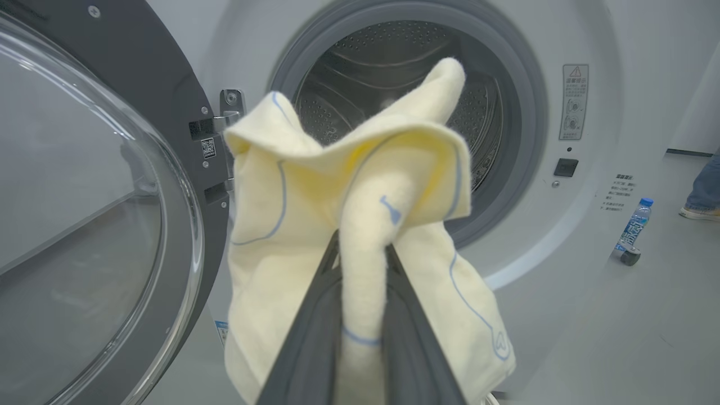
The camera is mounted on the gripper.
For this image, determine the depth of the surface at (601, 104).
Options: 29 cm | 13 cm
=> 29 cm
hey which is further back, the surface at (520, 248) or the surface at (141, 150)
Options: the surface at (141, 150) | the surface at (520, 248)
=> the surface at (520, 248)
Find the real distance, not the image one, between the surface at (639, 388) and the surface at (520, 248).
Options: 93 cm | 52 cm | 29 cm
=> 52 cm
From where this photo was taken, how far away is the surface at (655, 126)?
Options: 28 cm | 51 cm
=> 28 cm
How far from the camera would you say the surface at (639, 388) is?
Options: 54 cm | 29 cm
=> 54 cm
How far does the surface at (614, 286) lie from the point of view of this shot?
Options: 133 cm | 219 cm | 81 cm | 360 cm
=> 81 cm
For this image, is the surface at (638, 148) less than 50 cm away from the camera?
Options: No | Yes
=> Yes
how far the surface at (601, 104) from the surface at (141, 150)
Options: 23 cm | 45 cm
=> 45 cm
